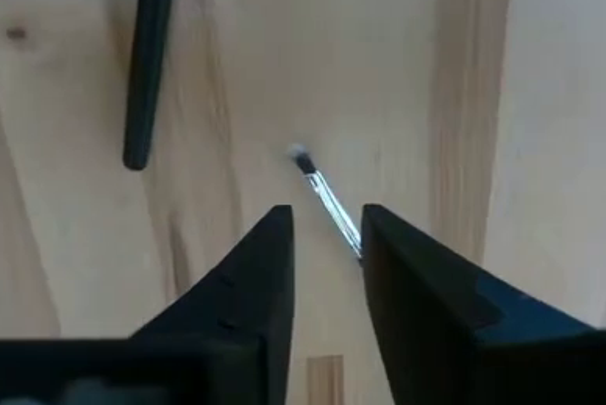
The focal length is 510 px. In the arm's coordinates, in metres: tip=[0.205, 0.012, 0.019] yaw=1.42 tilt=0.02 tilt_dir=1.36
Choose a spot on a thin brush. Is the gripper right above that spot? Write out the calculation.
Thin brush: pixel (327, 205)
Where the gripper would land: (323, 170)
Error right in the picture ~ 0.001 m
Error up in the picture ~ -0.011 m
Picture right, in the arm's axes = (cos(yaw), sin(yaw)) = (cos(1.42), sin(1.42)) = (0.150, 0.989)
Picture up, in the arm's axes = (-sin(yaw), cos(yaw)) = (-0.989, 0.150)
Move = error right * picture right + error up * picture up = 0.001 * (0.150, 0.989) + (-0.011) * (-0.989, 0.150) = (0.011, -0.001) m
New position = tip + move = (0.205, 0.012) + (0.011, -0.001) = (0.216, 0.011) m
Length of the move = sqrt(0.011**2 + (-0.001)**2) = 0.011 m
Lined up (within 0.02 m)? 0.011 < 0.02, so yes
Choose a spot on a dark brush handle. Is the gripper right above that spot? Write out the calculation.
Dark brush handle: pixel (153, 16)
Where the gripper would land: (323, 170)
Error right in the picture ~ -0.042 m
Error up in the picture ~ 0.042 m
Picture right, in the arm's axes = (cos(yaw), sin(yaw)) = (cos(1.42), sin(1.42)) = (0.150, 0.989)
Picture up, in the arm's axes = (-sin(yaw), cos(yaw)) = (-0.989, 0.150)
Move = error right * picture right + error up * picture up = -0.042 * (0.150, 0.989) + 0.042 * (-0.989, 0.150) = (-0.048, -0.035) m
New position = tip + move = (0.205, 0.012) + (-0.048, -0.035) = (0.157, -0.023) m
Length of the move = sqrt((-0.048)**2 + (-0.035)**2) = 0.059 m
Lined up (within 0.02 m)? 0.059 >= 0.02, so no
